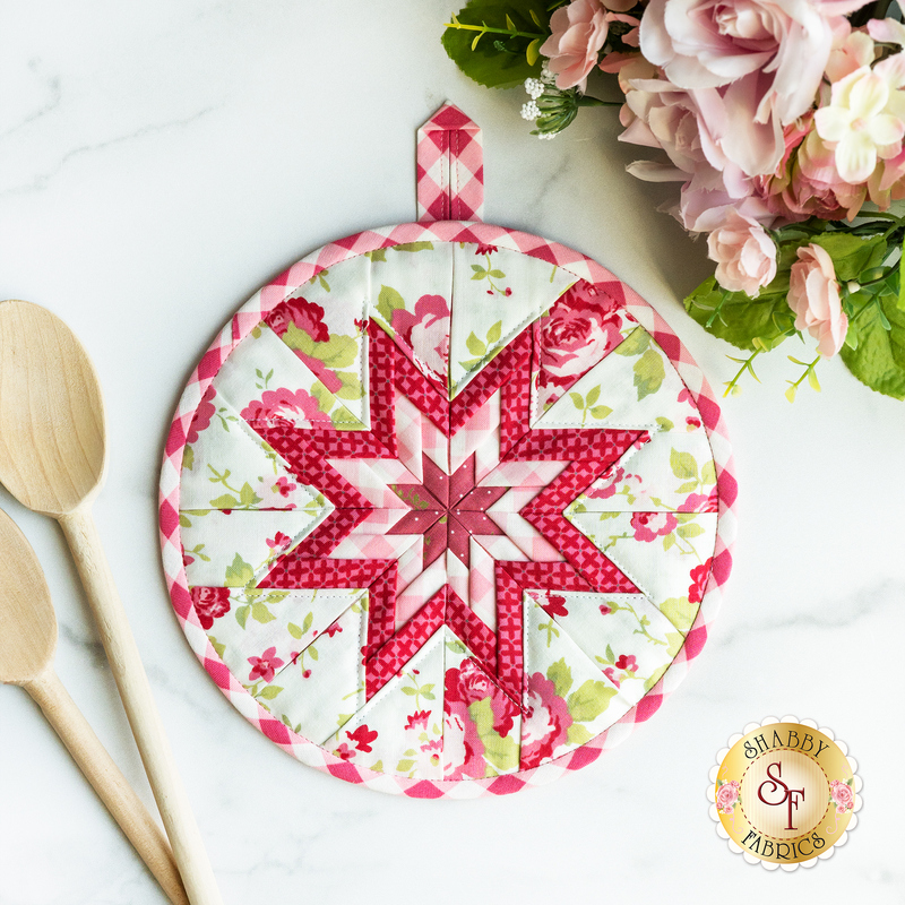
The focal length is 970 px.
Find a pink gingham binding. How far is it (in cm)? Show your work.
Position in the image: (282, 293)
Opposite edges: (377, 230), (508, 791)
Apparent size = sqrt((508 - 377)^2 + (791 - 230)^2) = 576 px
Real size ≈ 22.8 cm
Distance from the camera = focal length * real size / apparent size = 970 * 22.8 / 576 = 38.4 cm
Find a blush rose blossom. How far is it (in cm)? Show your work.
Position in the image: (817, 299)
Opposite edges: (806, 246), (830, 356)
Apparent size = sqrt((830 - 806)^2 + (356 - 246)^2) = 113 px
Real size ≈ 3.9 cm
Distance from the camera = focal length * real size / apparent size = 970 * 3.9 / 113 = 33.5 cm
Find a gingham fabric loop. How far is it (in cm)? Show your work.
Position in the image: (449, 167)
Opposite edges: (449, 103), (450, 218)
Apparent size = sqrt((450 - 449)^2 + (218 - 103)^2) = 115 px
Real size ≈ 4.6 cm
Distance from the camera = focal length * real size / apparent size = 970 * 4.6 / 115 = 38.8 cm
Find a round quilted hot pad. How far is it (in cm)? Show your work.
Position in the image: (446, 510)
Opposite edges: (428, 795), (468, 225)
Apparent size = sqrt((468 - 428)^2 + (795 - 225)^2) = 571 px
Real size ≈ 22.5 cm
Distance from the camera = focal length * real size / apparent size = 970 * 22.5 / 571 = 38.2 cm
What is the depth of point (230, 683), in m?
0.39
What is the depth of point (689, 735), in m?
0.40
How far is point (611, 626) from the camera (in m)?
0.38
